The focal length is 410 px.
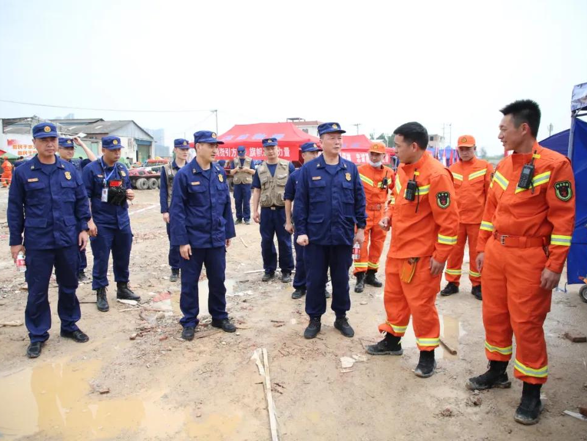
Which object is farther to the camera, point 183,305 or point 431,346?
point 183,305

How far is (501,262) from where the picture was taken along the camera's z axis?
10.2 ft

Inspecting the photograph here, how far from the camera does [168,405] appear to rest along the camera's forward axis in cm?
321

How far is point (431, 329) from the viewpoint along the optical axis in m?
3.51

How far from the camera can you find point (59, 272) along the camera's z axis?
419 cm

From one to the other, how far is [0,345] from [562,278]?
7.68 m

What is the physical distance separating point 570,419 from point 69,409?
3.73 meters

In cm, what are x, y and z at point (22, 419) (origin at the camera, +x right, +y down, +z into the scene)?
(-203, 149, 306)

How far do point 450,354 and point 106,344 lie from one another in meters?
3.48

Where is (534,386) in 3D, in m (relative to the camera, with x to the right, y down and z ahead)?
(1.73, 1.19, 3.00)

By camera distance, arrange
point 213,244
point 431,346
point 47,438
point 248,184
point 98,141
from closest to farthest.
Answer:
point 47,438
point 431,346
point 213,244
point 248,184
point 98,141

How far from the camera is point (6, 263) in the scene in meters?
7.52

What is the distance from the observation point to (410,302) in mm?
3545

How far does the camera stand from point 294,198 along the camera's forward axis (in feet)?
15.0

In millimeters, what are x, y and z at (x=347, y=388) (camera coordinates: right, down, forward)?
(443, 1392, 3432)

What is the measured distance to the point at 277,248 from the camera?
8.94 meters

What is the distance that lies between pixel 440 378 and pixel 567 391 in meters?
0.96

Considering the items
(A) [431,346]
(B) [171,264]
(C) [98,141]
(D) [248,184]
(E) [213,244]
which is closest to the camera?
(A) [431,346]

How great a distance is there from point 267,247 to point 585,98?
4.56 m

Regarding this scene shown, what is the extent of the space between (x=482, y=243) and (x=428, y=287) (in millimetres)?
630

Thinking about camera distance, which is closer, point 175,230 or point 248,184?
point 175,230

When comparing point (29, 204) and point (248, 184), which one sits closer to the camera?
point (29, 204)

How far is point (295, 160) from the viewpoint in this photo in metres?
21.0
